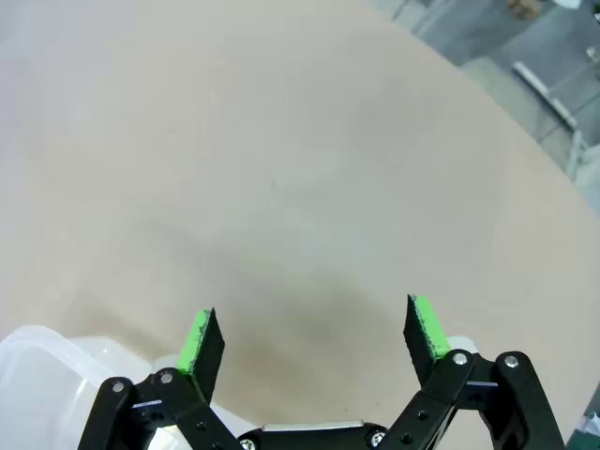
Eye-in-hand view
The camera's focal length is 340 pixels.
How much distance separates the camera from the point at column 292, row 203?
The point at column 292, row 203 appears at a camera distance of 25.6 centimetres.
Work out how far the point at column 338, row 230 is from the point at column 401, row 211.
Between the point at column 338, row 230 and the point at column 401, row 211, the distance is 5.5 centimetres.
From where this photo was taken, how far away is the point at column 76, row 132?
The distance from the camera to the point at column 76, row 132 is 23.9 centimetres.
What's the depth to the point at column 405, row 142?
The distance from the camera to the point at column 405, row 142 is 27.4 centimetres.
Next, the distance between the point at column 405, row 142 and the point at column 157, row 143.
The real-world distance between the point at column 405, row 142 and the point at column 157, row 143 is approximately 20.3 centimetres.
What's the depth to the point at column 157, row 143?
Measured from the camera, the point at column 157, row 143 is 24.7 centimetres away.
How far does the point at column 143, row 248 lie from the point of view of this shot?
The point at column 143, row 248 has a depth from the camera of 23.8 centimetres.
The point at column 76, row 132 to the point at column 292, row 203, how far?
The real-world distance between the point at column 76, row 132 and the point at column 292, row 203 is approximately 19.6 centimetres.
